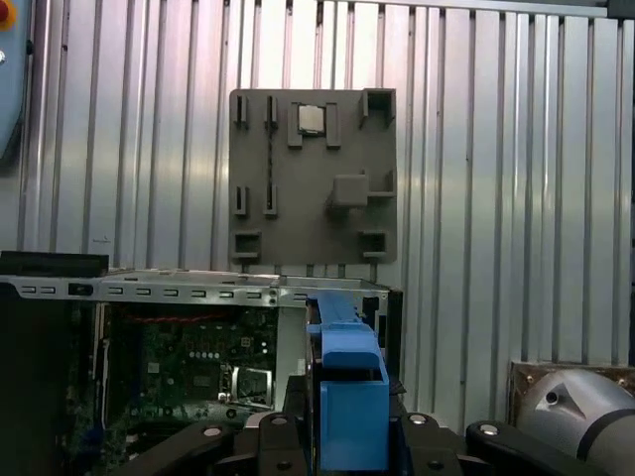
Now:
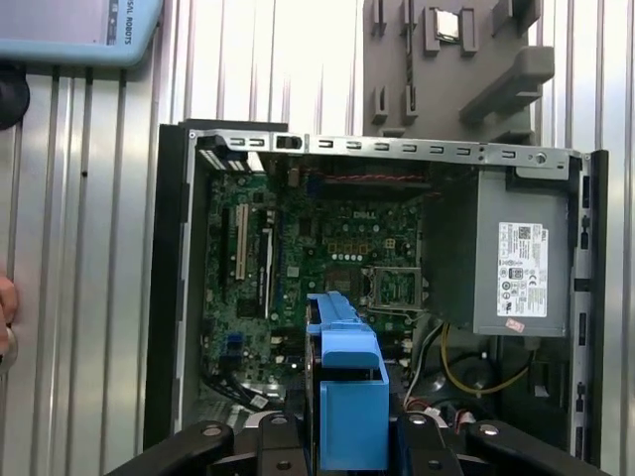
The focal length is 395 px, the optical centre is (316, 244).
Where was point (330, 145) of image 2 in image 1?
[120, 291]
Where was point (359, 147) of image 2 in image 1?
[149, 293]
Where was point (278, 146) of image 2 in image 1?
[70, 293]
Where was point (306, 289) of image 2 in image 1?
[165, 385]
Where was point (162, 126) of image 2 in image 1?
out of view
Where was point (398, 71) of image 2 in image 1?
[262, 165]
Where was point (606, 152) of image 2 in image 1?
[401, 292]
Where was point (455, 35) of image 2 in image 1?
[320, 128]
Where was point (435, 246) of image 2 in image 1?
hidden
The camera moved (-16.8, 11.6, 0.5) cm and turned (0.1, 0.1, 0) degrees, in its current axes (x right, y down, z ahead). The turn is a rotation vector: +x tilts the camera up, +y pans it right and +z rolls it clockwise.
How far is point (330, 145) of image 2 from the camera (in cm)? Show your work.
In image 1: (120, 291)
Lens distortion: small
Corrected for the turn = (120, 291) rotated by (-0.1, -0.1, 0) degrees = (119, 292)
Parallax in x = 119 − 330 = -211 px
Pixels from centre = 119 − 316 = -197 px
Depth = (focal length × move right − pixels from centre × move ahead) ÷ parallax = (395 × (-16.8) − (-197) × 0.5) ÷ (-211) = (-6636 − (-98.5)) ÷ (-211) = -6537.5 ÷ (-211) = 31.0 cm
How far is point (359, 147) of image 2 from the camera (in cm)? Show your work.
In image 1: (149, 293)
Lens distortion: small
Corrected for the turn = (149, 293) rotated by (-0.1, -0.1, 0) degrees = (148, 294)
Parallax in x = 148 − 359 = -211 px
Pixels from centre = 148 − 316 = -168 px
Depth = (focal length × move right − pixels from centre × move ahead) ÷ parallax = (395 × (-16.8) − (-168) × 0.5) ÷ (-211) = (-6636 − (-84)) ÷ (-211) = -6552 ÷ (-211) = 31.1 cm
